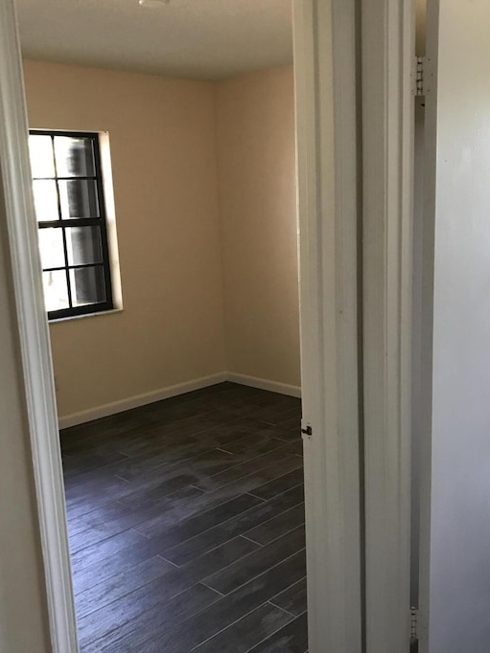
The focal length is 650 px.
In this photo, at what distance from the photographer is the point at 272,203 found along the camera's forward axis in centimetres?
501

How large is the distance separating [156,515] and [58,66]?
2971 millimetres

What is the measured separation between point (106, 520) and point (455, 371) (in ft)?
6.75

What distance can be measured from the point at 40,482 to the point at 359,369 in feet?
3.09

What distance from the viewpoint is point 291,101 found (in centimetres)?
469

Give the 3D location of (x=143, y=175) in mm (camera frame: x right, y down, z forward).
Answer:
(-763, -1133, 4882)

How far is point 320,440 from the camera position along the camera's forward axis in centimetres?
177

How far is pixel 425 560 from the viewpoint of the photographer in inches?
73.1

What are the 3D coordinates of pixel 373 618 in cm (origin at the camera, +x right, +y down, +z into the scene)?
(36, 83, 184)

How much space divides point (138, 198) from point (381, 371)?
11.6 ft

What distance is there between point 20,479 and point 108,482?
269cm

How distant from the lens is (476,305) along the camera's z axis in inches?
73.6

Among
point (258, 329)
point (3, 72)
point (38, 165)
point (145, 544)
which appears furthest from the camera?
point (258, 329)

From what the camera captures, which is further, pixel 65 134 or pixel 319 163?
pixel 65 134

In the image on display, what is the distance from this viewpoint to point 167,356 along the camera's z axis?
17.1ft

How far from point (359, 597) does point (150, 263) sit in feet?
11.8

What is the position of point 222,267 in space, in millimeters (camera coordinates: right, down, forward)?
(-188, -503, 5549)

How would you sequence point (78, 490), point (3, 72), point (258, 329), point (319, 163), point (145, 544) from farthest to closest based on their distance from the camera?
point (258, 329) > point (78, 490) > point (145, 544) > point (319, 163) > point (3, 72)

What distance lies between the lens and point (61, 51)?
394 centimetres

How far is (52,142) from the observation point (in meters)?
4.49

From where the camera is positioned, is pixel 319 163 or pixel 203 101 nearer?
pixel 319 163

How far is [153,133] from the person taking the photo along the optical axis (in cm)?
490

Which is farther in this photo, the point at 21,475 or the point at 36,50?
the point at 36,50
